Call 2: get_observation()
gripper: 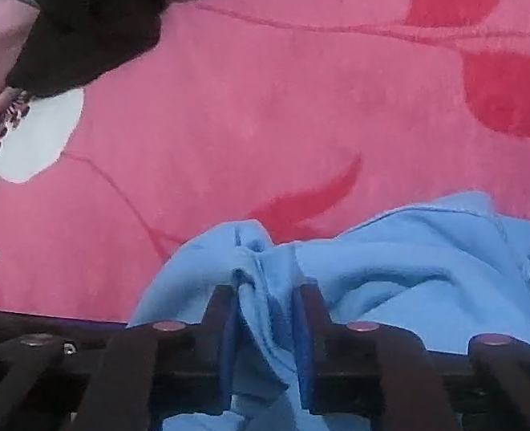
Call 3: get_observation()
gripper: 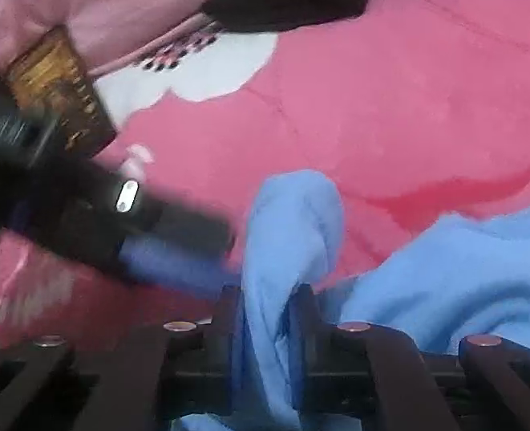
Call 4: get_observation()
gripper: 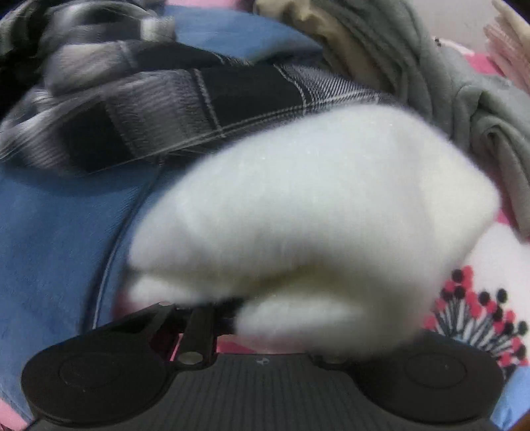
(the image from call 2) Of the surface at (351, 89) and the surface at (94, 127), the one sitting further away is the surface at (94, 127).
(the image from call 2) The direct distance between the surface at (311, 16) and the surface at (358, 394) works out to 258 millimetres.
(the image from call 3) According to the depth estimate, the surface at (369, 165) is 304 millimetres from the camera.
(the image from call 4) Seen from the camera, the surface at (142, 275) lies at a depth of 82 millimetres.
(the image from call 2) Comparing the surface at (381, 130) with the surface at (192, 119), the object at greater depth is the surface at (192, 119).
